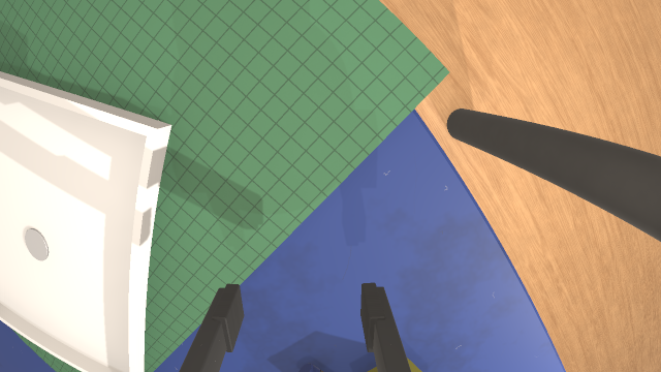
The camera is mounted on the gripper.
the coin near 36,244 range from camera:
17.1 cm
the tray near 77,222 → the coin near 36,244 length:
4.9 cm
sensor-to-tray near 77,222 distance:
16.9 cm
